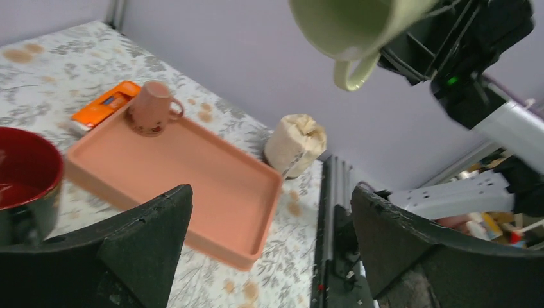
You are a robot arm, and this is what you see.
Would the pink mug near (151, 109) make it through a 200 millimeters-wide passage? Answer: Yes
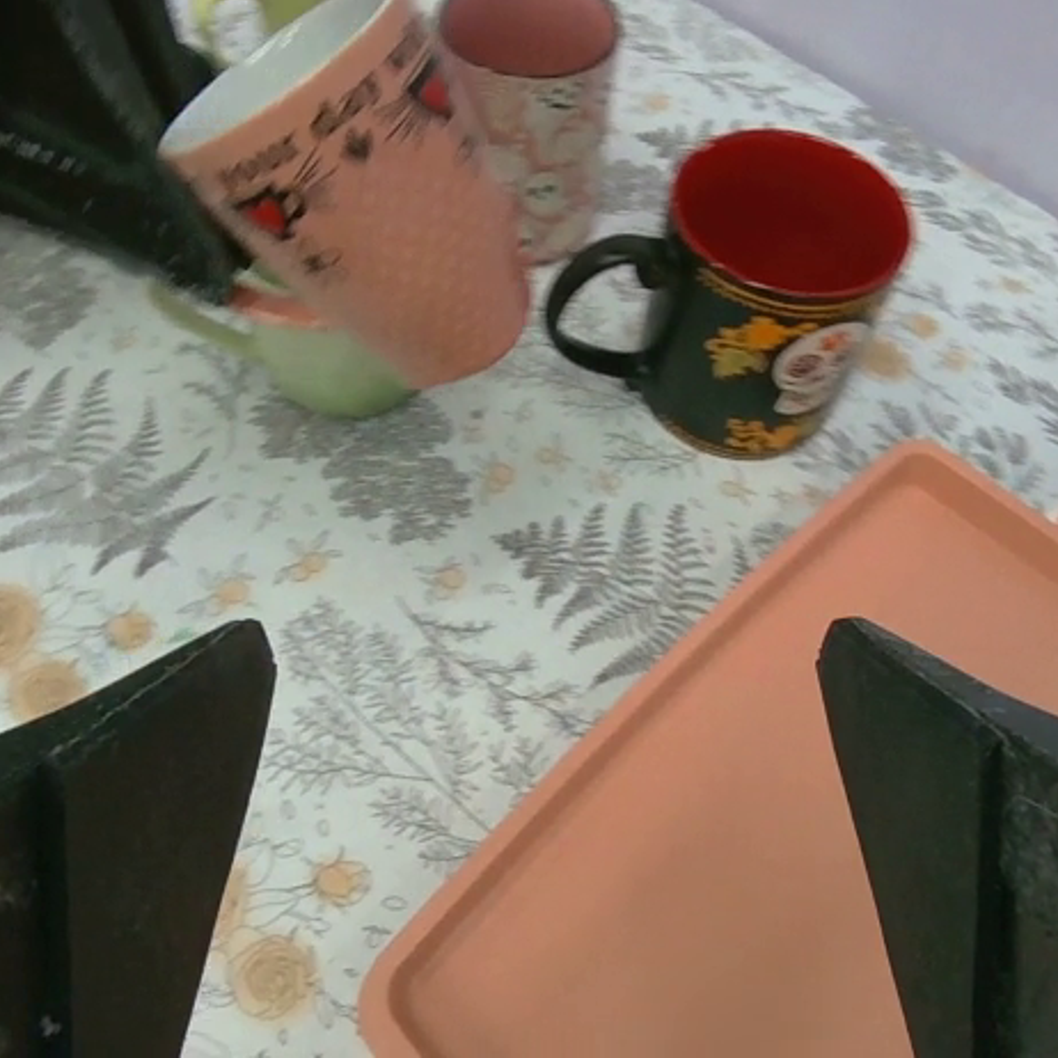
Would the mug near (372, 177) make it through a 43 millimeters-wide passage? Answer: No
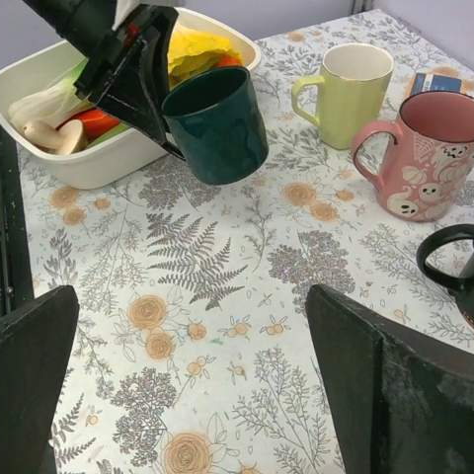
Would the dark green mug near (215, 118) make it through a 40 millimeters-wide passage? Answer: No
